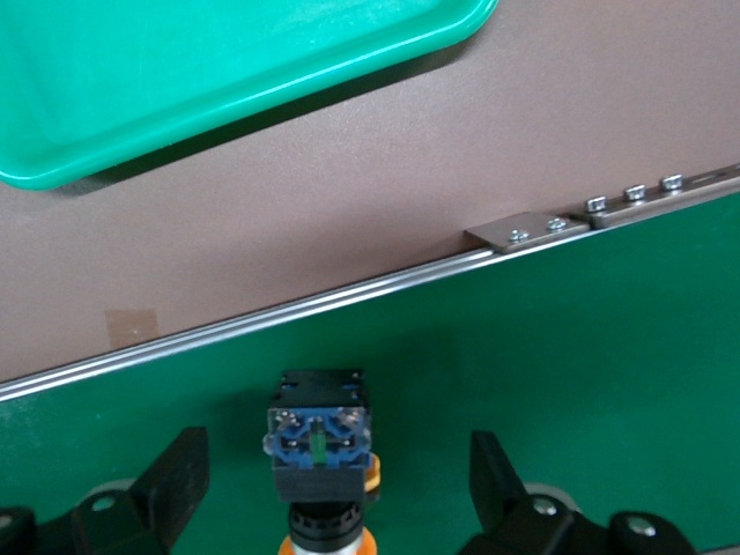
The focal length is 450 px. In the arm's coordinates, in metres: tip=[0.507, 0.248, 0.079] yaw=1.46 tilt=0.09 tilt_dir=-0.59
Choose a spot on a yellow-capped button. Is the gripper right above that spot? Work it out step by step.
Yellow-capped button: at (322, 443)
Going straight down, the gripper lands at: (343, 442)
Error right in the image ≈ -0.005 m
Error up in the image ≈ 0.009 m
Image right, in the arm's axes = (cos(yaw), sin(yaw)) = (cos(1.46), sin(1.46)) = (0.111, 0.994)
Image up, in the arm's axes = (-sin(yaw), cos(yaw)) = (-0.994, 0.111)
Move = error right · image right + error up · image up = -0.005 · (0.111, 0.994) + 0.009 · (-0.994, 0.111) = (-0.010, -0.004) m
Target = tip + move = (0.507, 0.248) + (-0.010, -0.004) = (0.497, 0.244) m
Distance to move = √((-0.010)² + (-0.004)²) = 0.011 m
Lined up (within 0.02 m)? 0.011 < 0.02, so yes
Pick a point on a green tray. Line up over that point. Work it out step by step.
Green tray: at (231, 69)
Going straight down, the gripper lands at: (343, 442)
Error right in the image ≈ -0.059 m
Error up in the image ≈ 0.148 m
Image right, in the arm's axes = (cos(yaw), sin(yaw)) = (cos(1.46), sin(1.46)) = (0.111, 0.994)
Image up, in the arm's axes = (-sin(yaw), cos(yaw)) = (-0.994, 0.111)
Move = error right · image right + error up · image up = -0.059 · (0.111, 0.994) + 0.148 · (-0.994, 0.111) = (-0.154, -0.042) m
Target = tip + move = (0.507, 0.248) + (-0.154, -0.042) = (0.353, 0.206) m
Distance to move = √((-0.154)² + (-0.042)²) = 0.160 m
Lined up to begin with (within 0.02 m)? 0.160 ≥ 0.02, so no
